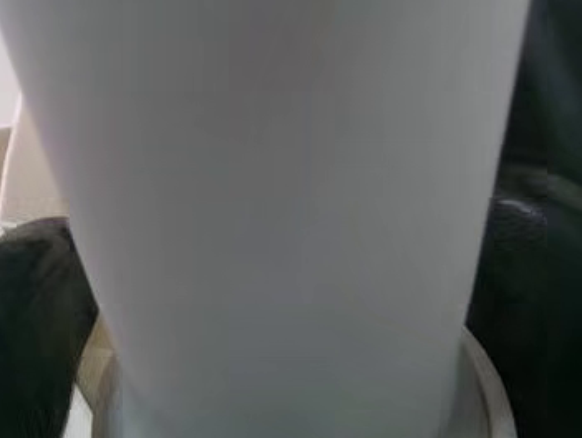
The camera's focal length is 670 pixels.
Operator: the depth at the spot at (201,369)?
A. 6.1 cm B. 8.9 cm
Robot: A
Operator: how about the spot at (403,301), is it farther than 3 cm from the camera
A. No B. Yes
Robot: B
Operator: Using depth, how far is the spot at (160,382) from the spot at (521,183)?
A. 6.4 cm B. 4.6 cm
Robot: B
